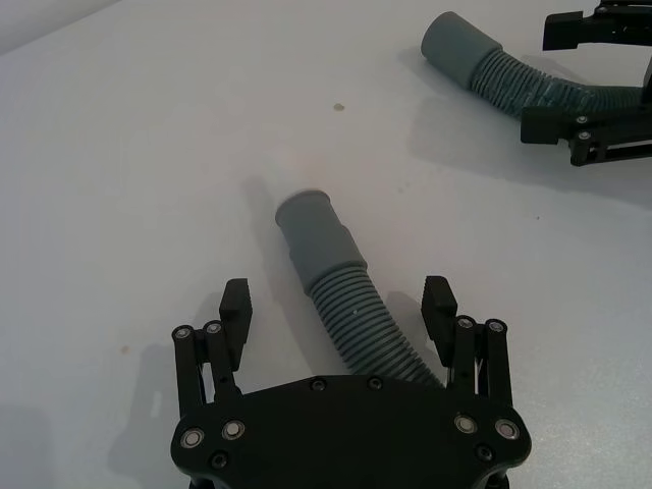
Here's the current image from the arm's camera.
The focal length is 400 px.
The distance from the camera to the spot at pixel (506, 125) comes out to 23.1 centimetres.
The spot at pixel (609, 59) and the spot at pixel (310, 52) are 20.4 centimetres apart.
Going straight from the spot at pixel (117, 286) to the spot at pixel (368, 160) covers 12.9 centimetres.
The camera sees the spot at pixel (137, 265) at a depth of 16.8 centimetres.
